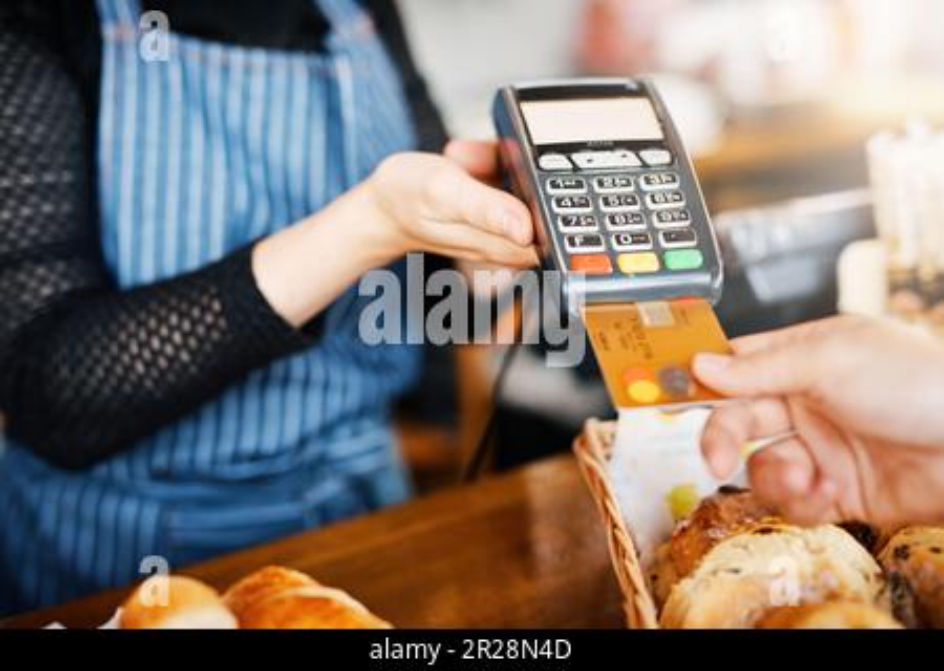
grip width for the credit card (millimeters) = 58
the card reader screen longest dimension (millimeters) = 63
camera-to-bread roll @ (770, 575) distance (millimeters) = 695
